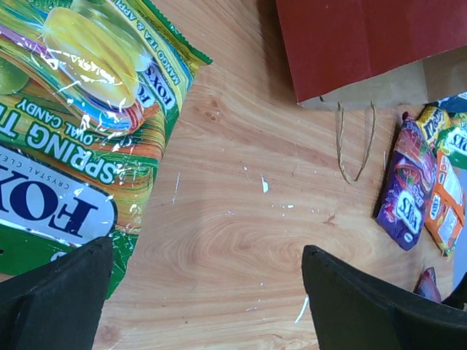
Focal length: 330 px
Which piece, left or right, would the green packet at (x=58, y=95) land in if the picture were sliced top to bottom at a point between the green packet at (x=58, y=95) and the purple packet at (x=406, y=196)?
Left.
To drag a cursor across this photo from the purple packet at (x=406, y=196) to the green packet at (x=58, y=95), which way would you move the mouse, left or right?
Left.
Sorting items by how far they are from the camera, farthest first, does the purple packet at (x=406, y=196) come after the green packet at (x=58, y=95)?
No.
